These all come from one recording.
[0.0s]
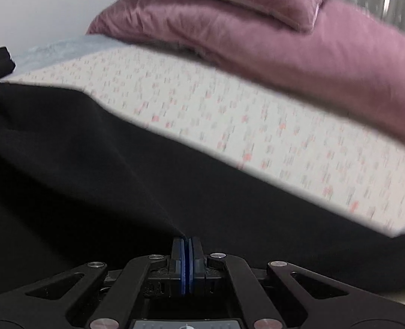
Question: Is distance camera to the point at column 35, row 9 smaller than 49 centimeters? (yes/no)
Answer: No

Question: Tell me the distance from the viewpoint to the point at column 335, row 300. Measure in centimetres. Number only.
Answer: 6.2

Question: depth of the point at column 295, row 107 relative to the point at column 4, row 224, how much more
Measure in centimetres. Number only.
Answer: 35.7

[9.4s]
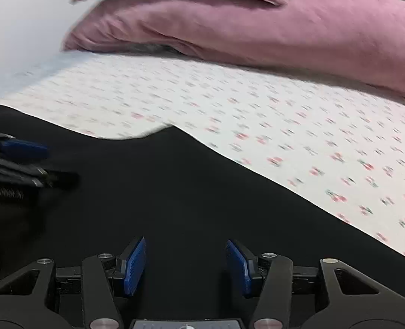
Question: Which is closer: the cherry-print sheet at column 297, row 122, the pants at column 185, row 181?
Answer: pants

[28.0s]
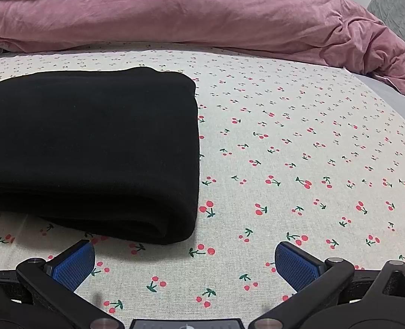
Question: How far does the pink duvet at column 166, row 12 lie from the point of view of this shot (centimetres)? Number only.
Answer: 55.7

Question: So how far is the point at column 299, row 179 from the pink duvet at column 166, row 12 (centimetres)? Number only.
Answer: 48.6

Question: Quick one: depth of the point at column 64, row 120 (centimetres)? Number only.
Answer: 21.8

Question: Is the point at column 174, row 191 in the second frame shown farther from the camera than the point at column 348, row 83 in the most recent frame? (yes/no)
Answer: No

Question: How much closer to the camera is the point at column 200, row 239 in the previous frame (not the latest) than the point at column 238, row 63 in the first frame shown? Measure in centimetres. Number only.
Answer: 43.9

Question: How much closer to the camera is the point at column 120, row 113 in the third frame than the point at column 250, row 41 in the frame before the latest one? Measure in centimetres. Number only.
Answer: 30.2

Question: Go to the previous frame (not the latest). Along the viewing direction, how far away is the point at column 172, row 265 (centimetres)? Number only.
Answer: 16.6

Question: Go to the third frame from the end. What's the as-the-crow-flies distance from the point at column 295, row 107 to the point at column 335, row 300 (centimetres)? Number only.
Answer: 52.3

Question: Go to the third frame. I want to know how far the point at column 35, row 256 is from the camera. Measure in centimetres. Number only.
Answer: 16.7

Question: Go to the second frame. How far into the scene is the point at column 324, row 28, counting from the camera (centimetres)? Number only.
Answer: 48.2

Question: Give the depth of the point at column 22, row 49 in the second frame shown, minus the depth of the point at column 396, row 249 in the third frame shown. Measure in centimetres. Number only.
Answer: 94.0

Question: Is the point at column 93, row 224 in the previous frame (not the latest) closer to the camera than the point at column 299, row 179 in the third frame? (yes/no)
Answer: Yes

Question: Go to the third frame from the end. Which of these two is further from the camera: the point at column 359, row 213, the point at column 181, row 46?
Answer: point at column 181, row 46

